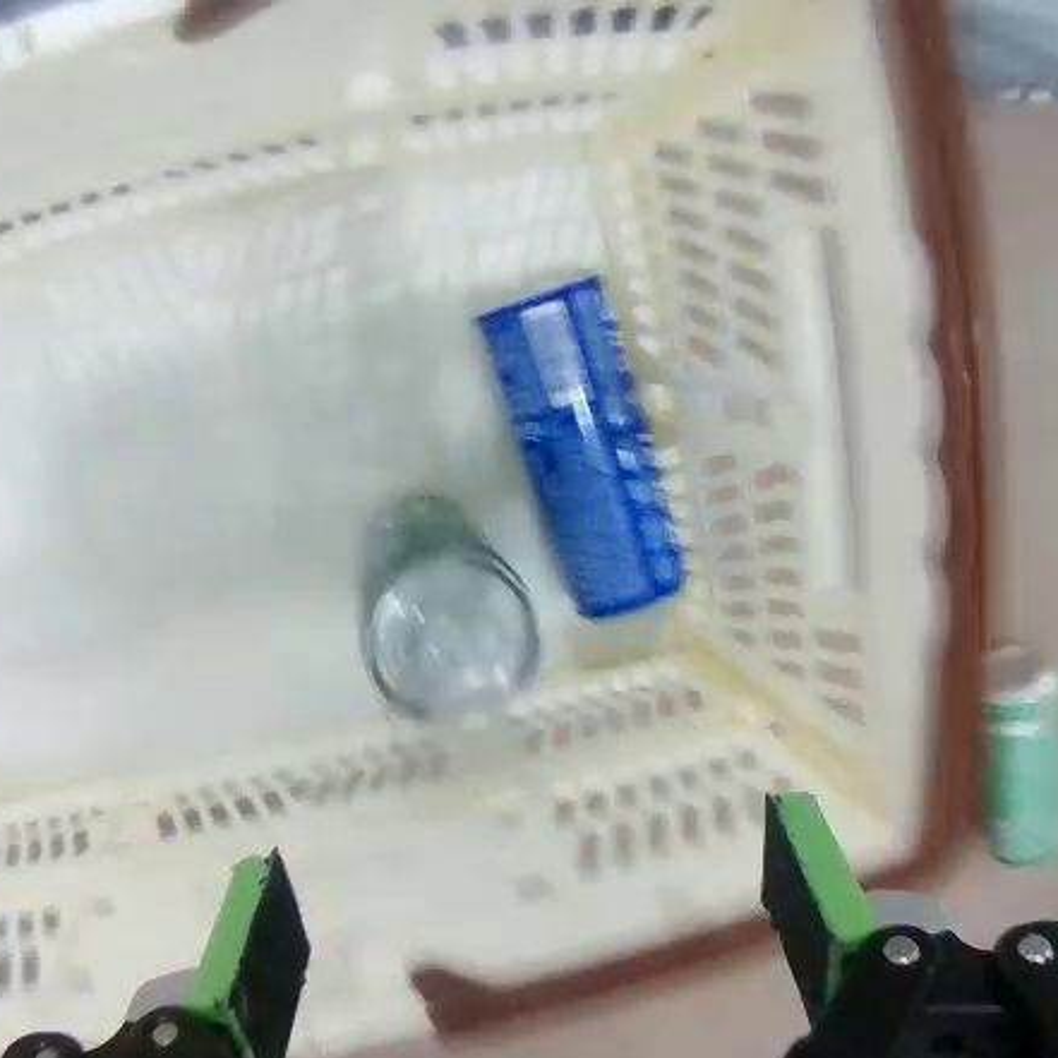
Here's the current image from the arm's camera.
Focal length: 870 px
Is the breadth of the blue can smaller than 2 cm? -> no
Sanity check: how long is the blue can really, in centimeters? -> Along its longest axis, the blue can measures 12.8 cm.
